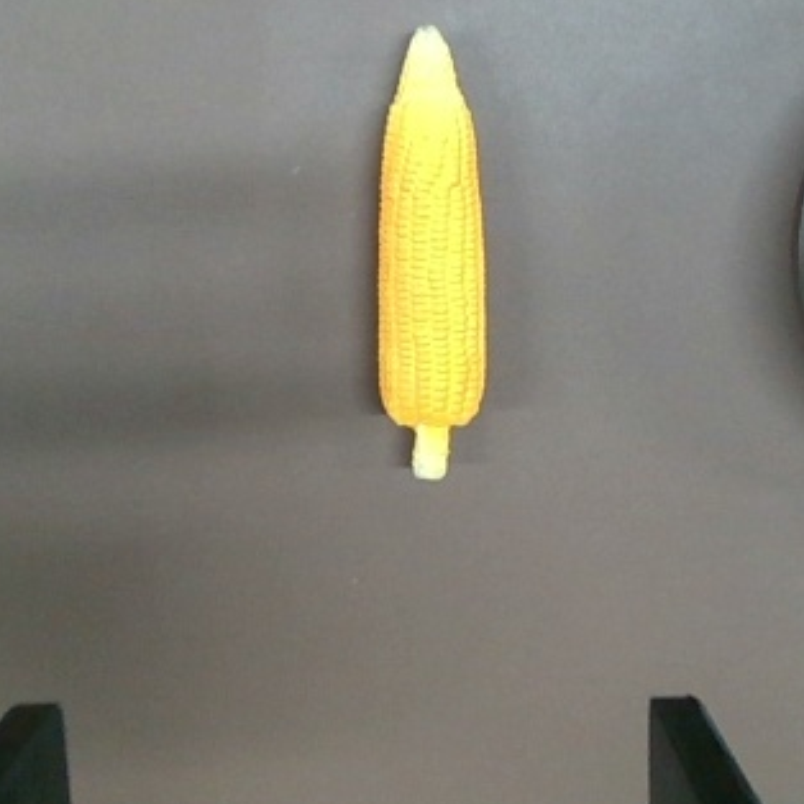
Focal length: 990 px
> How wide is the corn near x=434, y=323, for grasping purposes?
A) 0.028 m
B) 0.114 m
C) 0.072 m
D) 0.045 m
D)
